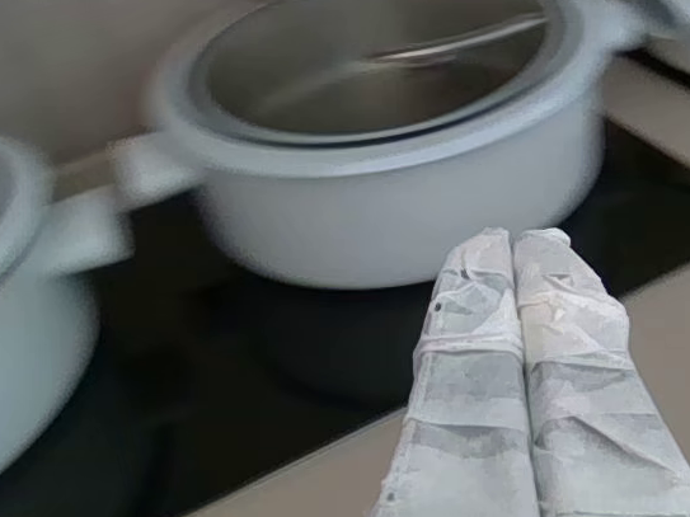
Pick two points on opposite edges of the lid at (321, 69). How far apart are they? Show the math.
True size: about 28.9 cm
Endpoints: (189, 105), (559, 7)
Size in pixels = sqrt((559 - 189)^2 + (105 - 7)^2) = 383 px
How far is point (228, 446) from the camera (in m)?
0.50
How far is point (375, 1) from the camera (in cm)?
74.9
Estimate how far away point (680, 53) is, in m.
0.75
